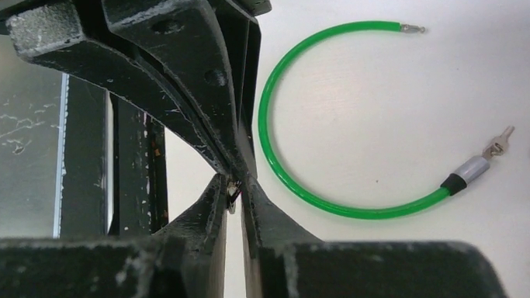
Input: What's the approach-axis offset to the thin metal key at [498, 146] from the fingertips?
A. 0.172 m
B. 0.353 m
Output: A
